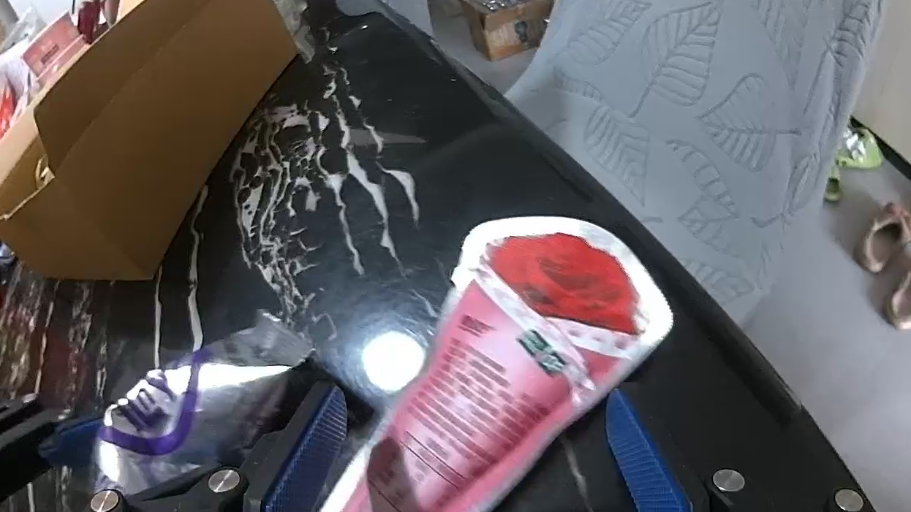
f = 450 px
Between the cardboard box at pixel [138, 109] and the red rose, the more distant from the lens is the cardboard box.
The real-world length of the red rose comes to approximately 5 centimeters.
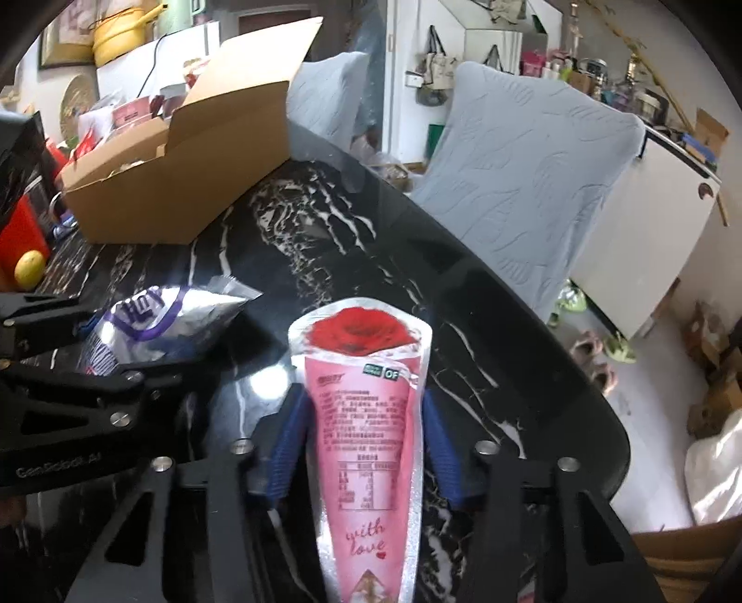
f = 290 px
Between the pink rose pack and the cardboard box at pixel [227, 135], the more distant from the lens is the cardboard box.
